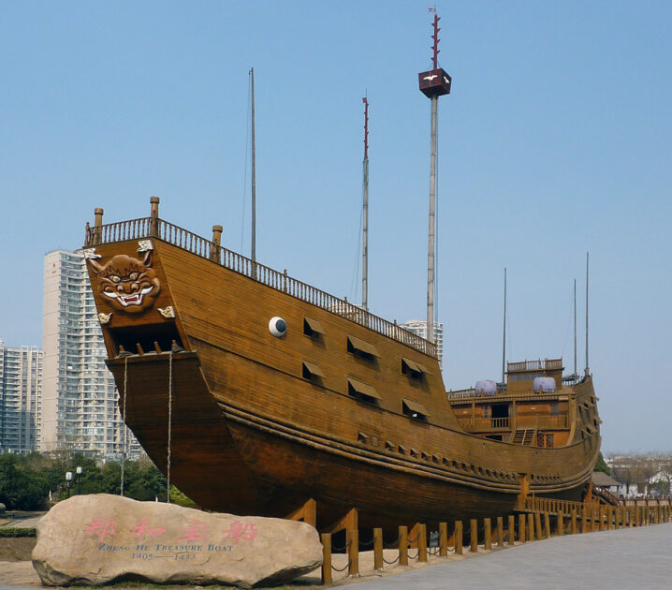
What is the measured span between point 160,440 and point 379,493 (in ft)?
18.5

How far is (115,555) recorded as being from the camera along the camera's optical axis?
536 inches

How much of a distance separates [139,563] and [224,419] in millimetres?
3259

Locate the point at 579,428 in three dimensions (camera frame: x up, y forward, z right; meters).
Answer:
(-5.41, 32.81, 9.89)

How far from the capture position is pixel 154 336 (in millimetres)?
16859

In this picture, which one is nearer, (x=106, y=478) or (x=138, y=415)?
(x=138, y=415)

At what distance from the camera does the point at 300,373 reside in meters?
17.8

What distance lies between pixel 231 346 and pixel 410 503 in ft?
24.9

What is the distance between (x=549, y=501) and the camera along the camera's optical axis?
2780cm

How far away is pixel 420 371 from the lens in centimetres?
2245

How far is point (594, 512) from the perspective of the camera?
92.9ft

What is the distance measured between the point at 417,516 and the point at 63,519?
1078cm

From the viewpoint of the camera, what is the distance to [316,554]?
14.1m

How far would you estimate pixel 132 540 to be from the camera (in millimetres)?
13812

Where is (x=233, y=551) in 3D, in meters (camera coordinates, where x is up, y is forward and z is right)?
(-4.32, 13.64, -1.73)

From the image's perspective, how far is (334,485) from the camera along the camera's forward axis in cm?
1838

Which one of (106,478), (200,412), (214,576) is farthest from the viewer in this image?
(106,478)

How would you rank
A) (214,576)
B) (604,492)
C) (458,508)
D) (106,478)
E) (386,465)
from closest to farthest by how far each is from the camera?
(214,576), (386,465), (458,508), (604,492), (106,478)

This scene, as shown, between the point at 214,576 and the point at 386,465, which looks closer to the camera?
the point at 214,576

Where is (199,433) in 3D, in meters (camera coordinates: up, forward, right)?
(-2.78, 16.30, -2.74)

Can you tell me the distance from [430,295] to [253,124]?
8.57 m

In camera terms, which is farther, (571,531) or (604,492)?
(604,492)

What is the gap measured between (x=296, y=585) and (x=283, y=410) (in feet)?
13.5
